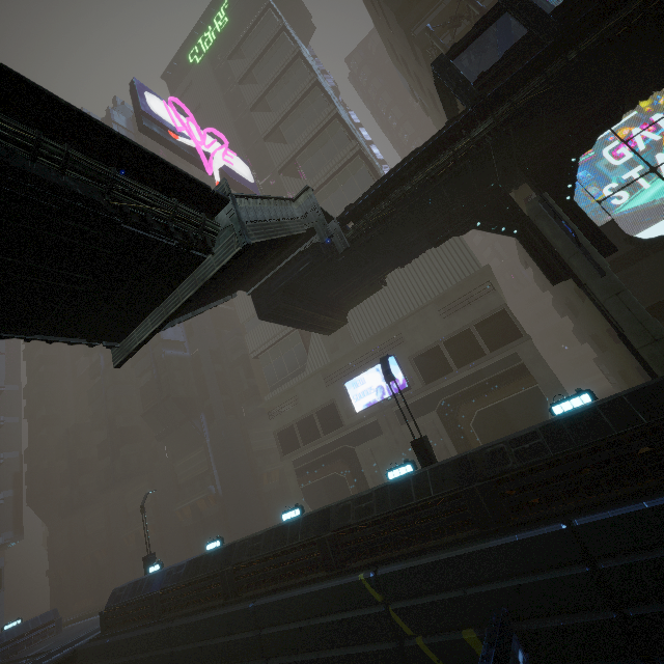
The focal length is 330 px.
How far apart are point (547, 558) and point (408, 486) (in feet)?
13.8

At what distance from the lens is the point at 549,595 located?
8.31 metres

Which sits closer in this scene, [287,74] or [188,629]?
[188,629]

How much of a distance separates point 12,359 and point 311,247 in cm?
7482

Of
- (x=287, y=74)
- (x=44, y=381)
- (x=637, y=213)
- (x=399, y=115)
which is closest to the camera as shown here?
(x=637, y=213)

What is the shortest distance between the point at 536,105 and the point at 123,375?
172 ft

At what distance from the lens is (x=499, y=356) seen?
23.2 meters

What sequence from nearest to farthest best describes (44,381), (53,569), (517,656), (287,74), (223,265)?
(223,265), (517,656), (287,74), (53,569), (44,381)

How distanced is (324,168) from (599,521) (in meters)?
34.9

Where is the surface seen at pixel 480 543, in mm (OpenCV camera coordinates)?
(4222, 5987, 9414)

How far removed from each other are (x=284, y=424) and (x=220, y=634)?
62.6 ft

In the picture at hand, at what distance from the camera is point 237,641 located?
1336 cm

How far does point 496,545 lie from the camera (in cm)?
905

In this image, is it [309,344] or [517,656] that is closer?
[517,656]

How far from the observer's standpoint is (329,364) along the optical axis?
30312 mm

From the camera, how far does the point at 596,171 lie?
1773cm

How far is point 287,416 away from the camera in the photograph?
32562 mm

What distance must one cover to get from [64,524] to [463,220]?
72.1 m

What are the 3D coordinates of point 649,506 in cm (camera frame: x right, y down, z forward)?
(725, 398, 757)

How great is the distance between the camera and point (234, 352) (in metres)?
42.5

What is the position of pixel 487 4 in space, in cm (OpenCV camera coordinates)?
(1123, -2369, 2403)

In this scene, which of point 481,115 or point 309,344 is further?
point 309,344

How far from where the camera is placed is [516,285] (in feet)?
190
